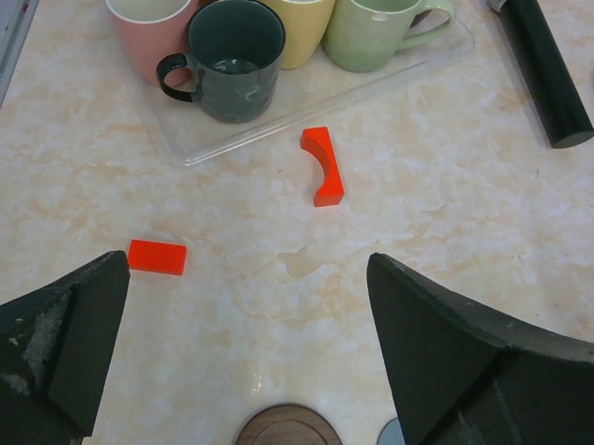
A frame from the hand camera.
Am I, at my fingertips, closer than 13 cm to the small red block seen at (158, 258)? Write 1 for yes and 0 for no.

0

